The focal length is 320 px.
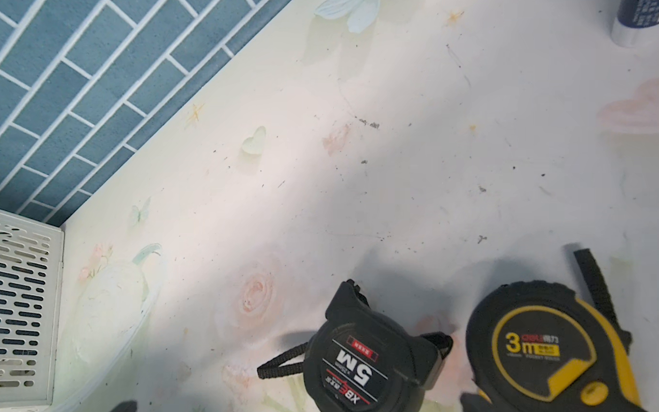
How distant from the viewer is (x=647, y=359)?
0.171 m

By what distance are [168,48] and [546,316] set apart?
0.475m

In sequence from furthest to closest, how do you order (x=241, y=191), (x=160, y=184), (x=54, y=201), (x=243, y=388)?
(x=54, y=201) → (x=160, y=184) → (x=241, y=191) → (x=243, y=388)

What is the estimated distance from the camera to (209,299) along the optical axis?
0.997ft

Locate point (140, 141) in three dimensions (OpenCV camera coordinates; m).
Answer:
(-0.308, -0.097, 0.498)

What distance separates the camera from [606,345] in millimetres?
154

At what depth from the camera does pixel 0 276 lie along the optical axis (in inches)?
14.84

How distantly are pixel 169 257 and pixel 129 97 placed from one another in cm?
24.2

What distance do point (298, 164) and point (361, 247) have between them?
105 mm

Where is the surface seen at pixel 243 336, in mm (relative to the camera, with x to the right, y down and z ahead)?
(-76, 106, 272)

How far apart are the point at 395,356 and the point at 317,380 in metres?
0.047

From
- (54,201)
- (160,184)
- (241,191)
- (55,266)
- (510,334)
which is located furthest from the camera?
(54,201)

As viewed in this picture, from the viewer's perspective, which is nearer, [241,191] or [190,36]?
[241,191]

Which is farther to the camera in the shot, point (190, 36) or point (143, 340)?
point (190, 36)

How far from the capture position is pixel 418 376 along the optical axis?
17.0 cm

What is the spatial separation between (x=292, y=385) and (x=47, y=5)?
0.448 m

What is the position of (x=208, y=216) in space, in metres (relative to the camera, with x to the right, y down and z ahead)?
(-0.136, 0.011, 0.348)

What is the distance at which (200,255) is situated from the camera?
33.1cm

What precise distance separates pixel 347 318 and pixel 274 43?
332 mm

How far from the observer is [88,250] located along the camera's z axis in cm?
44.0

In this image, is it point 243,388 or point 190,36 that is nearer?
point 243,388

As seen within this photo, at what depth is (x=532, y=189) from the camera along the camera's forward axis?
0.721 ft

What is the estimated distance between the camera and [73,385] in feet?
1.153
